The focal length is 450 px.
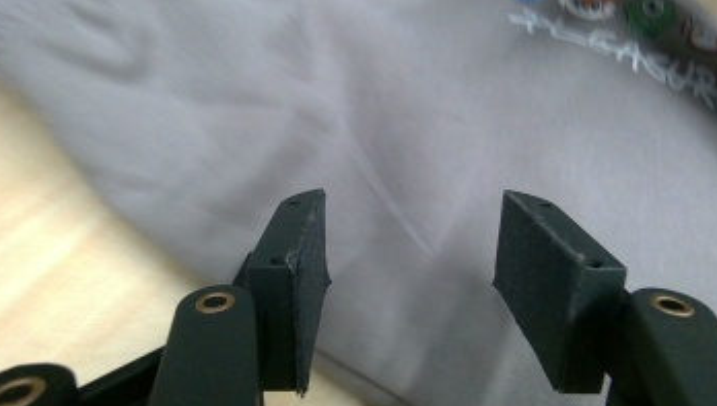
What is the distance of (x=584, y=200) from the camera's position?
0.141 meters

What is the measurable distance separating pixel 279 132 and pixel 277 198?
28 mm

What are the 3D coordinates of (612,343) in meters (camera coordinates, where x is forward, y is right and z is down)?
(0.069, 0.040, 0.022)

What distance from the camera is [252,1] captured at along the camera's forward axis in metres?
0.174

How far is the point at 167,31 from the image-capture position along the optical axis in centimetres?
16.6

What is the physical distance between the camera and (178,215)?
0.118 metres

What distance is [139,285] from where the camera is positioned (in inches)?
4.83

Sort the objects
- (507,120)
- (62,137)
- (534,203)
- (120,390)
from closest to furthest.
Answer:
(120,390), (534,203), (62,137), (507,120)

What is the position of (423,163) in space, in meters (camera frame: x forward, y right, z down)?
(0.145, 0.021, -0.013)

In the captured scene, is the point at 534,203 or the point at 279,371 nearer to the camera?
the point at 279,371

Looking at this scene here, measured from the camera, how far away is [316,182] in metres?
0.134

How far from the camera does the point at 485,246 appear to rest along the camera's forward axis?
0.124m

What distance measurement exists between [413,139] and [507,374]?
3.20 inches

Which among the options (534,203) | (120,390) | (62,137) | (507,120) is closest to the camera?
(120,390)

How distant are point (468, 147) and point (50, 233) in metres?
0.130

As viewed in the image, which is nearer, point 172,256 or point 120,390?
point 120,390

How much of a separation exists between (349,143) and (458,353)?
75mm

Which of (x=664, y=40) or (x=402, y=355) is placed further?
(x=664, y=40)

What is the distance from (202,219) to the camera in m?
0.118

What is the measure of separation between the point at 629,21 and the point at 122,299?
0.673 feet

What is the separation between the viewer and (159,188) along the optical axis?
0.123 meters

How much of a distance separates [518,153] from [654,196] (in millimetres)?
48

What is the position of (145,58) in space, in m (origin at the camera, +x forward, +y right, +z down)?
(0.159, -0.075, -0.051)
